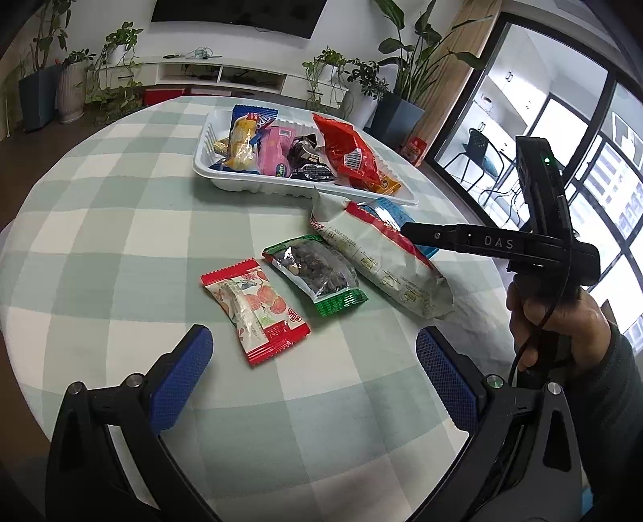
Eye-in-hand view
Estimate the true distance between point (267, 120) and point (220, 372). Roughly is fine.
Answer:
29 cm.
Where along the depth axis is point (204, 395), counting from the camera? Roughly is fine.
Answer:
12 cm.
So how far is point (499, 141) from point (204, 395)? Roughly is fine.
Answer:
384 cm.
